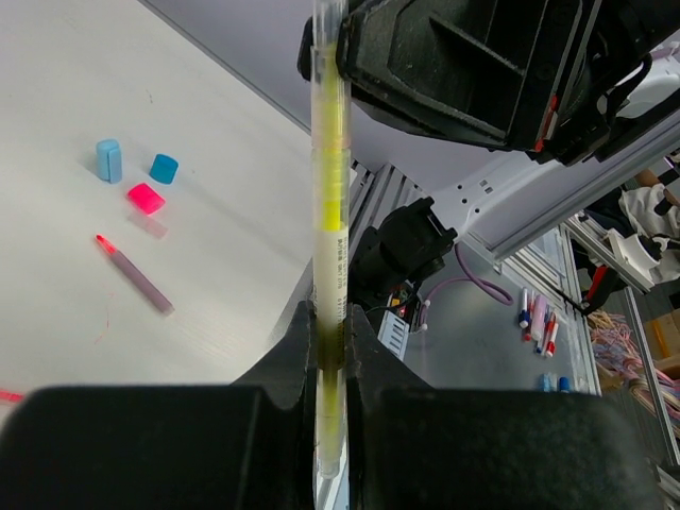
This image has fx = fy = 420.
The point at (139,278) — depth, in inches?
around 15.9 inches

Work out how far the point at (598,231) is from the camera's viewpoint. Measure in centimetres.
around 129.9 centimetres

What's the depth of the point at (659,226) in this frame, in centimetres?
around 132.1 centimetres

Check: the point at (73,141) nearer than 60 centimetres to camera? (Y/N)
Y

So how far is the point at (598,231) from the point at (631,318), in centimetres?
around 113.4 centimetres

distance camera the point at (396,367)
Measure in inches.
around 3.5 inches

